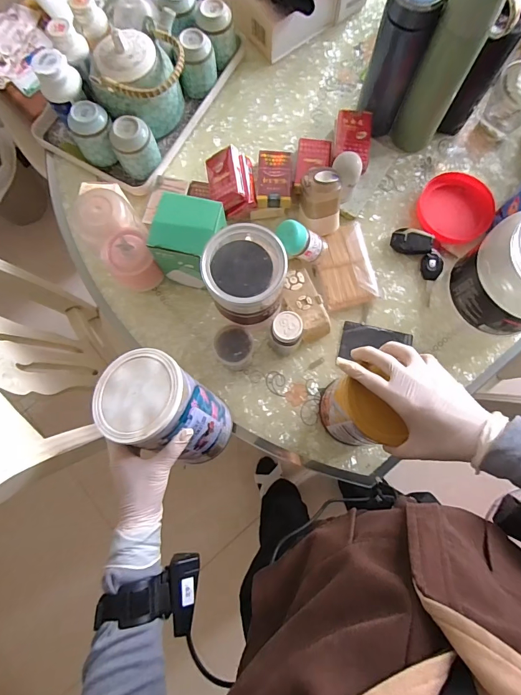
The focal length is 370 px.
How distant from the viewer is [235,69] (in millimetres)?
685

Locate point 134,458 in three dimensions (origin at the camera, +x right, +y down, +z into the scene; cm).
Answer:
(-13.8, 12.2, 41.0)

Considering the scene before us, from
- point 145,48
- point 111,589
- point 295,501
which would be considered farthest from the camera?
point 295,501

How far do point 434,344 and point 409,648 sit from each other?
1.520 ft

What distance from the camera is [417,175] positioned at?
629 mm

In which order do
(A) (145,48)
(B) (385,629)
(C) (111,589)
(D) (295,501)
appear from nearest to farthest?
(B) (385,629) < (C) (111,589) < (A) (145,48) < (D) (295,501)

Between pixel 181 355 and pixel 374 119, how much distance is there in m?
0.49

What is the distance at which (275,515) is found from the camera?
1.09 meters

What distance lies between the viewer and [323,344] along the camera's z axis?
575 mm

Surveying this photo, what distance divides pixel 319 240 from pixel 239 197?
5.38 inches

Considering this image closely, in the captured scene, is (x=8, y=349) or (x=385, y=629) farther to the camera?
(x=8, y=349)

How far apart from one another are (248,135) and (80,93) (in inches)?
10.53

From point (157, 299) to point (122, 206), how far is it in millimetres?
176

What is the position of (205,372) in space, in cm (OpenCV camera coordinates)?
(-8.5, 4.0, 57.6)

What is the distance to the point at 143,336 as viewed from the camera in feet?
1.90

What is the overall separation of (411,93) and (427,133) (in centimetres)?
7.7

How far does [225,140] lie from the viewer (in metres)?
0.65

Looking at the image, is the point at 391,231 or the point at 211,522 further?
the point at 211,522

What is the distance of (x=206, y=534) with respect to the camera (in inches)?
45.61

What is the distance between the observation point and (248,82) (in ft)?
2.22

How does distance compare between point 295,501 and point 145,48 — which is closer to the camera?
point 145,48

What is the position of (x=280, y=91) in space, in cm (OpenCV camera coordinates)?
(3.5, -45.5, 66.8)

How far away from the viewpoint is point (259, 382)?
0.57m
